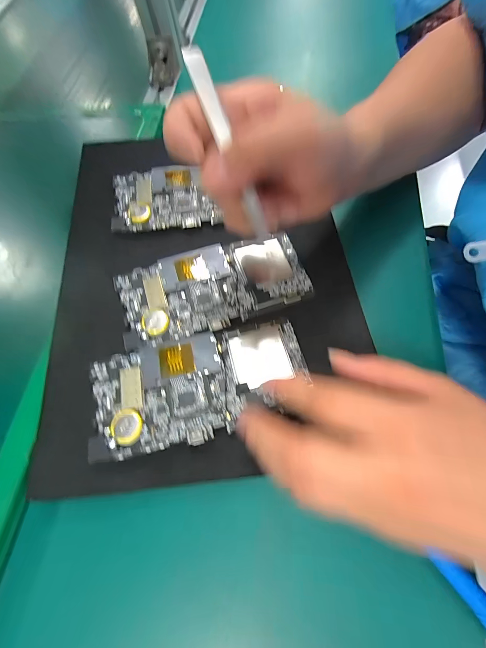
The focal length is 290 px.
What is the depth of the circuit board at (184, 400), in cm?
21.0
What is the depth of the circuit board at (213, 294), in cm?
24.0
